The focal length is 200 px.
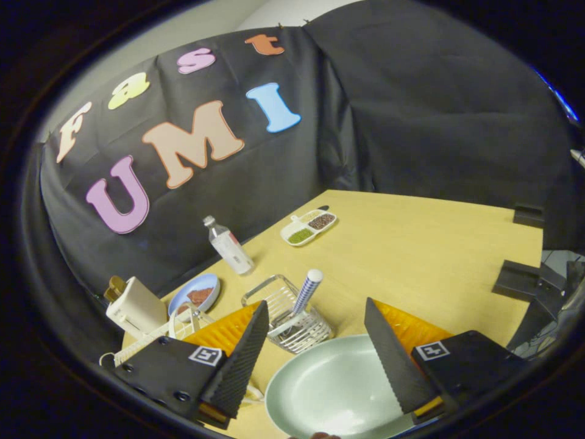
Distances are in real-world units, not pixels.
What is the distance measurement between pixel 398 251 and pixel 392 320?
0.310 meters

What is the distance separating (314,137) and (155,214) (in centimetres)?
82.5

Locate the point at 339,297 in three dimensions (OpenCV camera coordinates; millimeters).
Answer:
(82, 161, 325)

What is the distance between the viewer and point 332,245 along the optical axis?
1.602ft

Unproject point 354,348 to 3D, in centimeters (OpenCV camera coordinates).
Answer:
(7.6, 19.5, 20.1)

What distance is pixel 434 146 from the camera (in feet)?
2.166

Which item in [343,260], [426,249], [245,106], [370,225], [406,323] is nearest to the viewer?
[406,323]

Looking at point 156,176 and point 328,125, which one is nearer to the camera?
point 156,176

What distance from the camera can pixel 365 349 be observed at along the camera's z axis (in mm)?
194

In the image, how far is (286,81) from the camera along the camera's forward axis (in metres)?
0.793

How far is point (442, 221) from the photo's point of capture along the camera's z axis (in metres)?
0.374

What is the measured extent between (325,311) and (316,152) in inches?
32.12

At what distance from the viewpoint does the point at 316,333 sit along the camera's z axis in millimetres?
230

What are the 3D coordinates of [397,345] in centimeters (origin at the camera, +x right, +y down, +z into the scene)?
(4.9, 7.0, 6.8)

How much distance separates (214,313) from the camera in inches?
16.70

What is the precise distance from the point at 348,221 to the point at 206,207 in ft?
1.937

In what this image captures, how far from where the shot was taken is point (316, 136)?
886mm

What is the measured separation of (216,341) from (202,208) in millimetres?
807

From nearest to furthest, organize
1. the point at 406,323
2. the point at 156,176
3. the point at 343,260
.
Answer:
1. the point at 406,323
2. the point at 343,260
3. the point at 156,176

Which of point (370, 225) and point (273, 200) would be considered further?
point (273, 200)

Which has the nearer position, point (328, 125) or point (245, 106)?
point (245, 106)

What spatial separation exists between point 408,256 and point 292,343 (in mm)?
280

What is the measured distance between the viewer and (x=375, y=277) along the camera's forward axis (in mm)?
331
